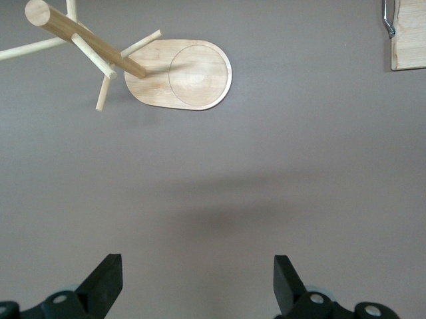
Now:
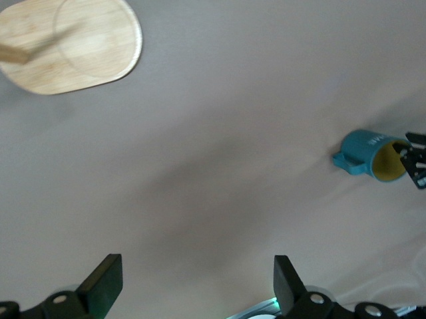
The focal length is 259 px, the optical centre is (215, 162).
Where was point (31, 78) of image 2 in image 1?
[140, 89]
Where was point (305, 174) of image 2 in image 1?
[323, 242]
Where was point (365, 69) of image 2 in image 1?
[405, 170]
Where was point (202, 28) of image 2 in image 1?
[277, 95]
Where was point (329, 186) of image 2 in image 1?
[343, 263]
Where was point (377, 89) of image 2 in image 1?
[412, 191]
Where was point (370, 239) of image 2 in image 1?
out of view
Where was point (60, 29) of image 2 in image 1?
[176, 63]
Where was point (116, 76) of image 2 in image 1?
[199, 107]
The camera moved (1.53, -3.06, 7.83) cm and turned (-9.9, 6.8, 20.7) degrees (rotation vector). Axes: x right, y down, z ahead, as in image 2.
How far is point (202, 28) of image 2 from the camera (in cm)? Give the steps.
In image 1: (277, 95)
Lens distortion: small
Corrected for the turn = (277, 95) rotated by (9.9, -6.8, -20.7) degrees = (212, 33)
Parallax in x = 212 - 202 = 10 px
Pixels from centre = 212 - 215 = -3 px
Depth = (focal length × move right - pixels from centre × move ahead) / parallax = (259 × 1.53 - (-3) × 7.83) / 10 = (396.27 - (-23.49)) / 10 = 419.76 / 10 = 42.0 cm
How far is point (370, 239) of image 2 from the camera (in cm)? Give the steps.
In image 1: out of view, so can't triangulate
Estimated depth ≈ 60.6 cm
